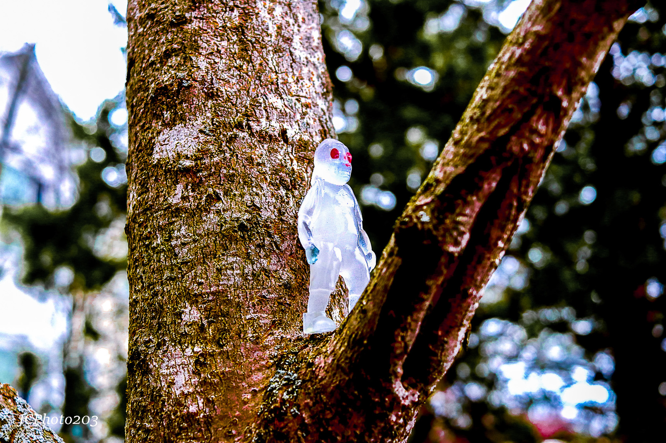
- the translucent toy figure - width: 3.3 cm
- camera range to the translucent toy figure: 35.9 cm
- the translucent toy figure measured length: 9.4 cm
